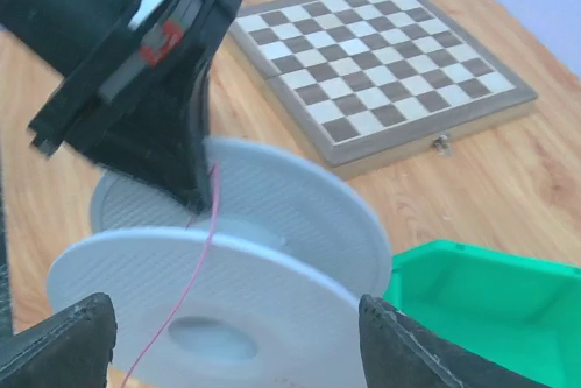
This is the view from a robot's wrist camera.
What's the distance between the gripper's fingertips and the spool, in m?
Approx. 0.145 m.
